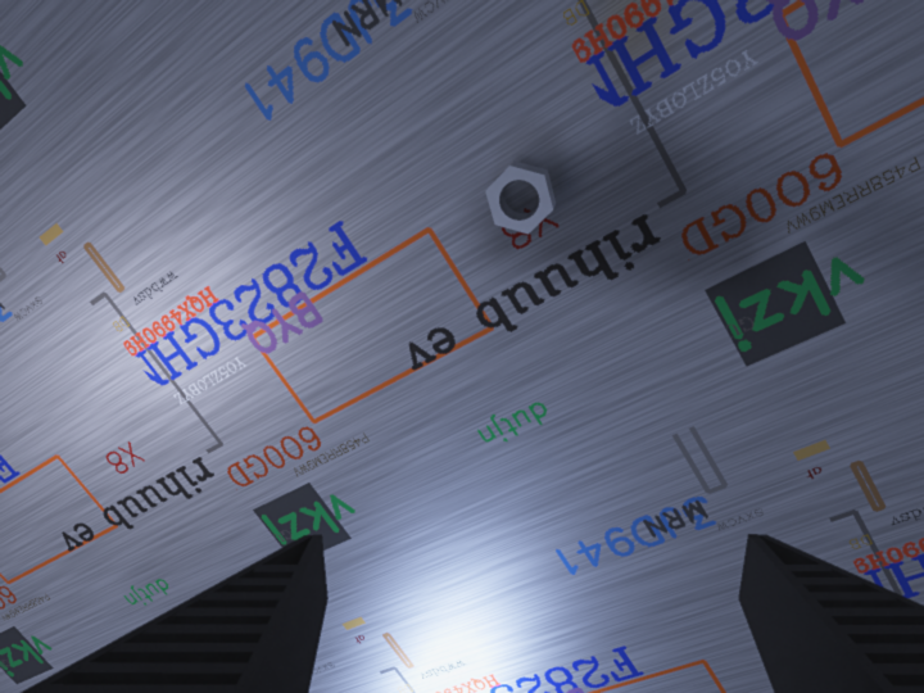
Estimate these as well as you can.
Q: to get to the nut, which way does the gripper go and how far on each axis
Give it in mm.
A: left 2 millimeters, up 46 millimeters, forward 89 millimeters
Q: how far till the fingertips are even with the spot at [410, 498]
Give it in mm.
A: 105 millimeters
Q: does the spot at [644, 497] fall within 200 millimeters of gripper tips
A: yes
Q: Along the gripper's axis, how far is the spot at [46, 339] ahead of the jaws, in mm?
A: 127 millimeters
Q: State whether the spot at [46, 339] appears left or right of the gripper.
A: left
